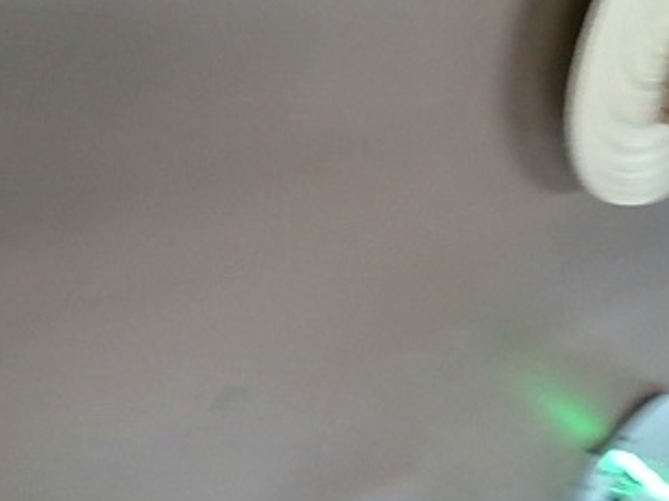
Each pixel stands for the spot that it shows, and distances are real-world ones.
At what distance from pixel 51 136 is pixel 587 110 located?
15.02 inches

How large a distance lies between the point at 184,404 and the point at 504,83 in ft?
0.994

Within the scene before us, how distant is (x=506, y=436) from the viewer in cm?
87.0

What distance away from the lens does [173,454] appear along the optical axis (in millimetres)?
559

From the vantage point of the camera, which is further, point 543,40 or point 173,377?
point 543,40

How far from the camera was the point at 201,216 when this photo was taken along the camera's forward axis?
472 mm

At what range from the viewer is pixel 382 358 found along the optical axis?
0.659m

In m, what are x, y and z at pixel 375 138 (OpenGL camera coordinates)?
(0.024, 0.069, -0.532)

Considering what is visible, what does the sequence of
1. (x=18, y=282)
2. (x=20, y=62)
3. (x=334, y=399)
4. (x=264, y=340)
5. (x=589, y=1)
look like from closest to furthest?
(x=20, y=62) → (x=18, y=282) → (x=264, y=340) → (x=589, y=1) → (x=334, y=399)

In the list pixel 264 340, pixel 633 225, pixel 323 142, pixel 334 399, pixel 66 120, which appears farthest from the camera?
pixel 633 225

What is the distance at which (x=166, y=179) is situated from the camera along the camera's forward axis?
44.4 cm

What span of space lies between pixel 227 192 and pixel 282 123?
0.050 metres

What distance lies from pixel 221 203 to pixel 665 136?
404 millimetres

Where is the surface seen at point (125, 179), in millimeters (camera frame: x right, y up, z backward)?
(-108, 36, -427)

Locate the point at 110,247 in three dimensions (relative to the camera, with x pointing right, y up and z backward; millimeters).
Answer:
(-120, 2, -441)

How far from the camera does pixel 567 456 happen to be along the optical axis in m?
1.003

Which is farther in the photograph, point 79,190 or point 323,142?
point 323,142

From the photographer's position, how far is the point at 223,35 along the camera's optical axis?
0.423 metres

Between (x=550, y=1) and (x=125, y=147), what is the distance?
312mm

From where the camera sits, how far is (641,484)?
1051mm

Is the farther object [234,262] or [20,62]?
[234,262]

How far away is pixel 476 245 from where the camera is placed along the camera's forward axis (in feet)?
2.168

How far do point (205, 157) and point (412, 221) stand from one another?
0.191 metres
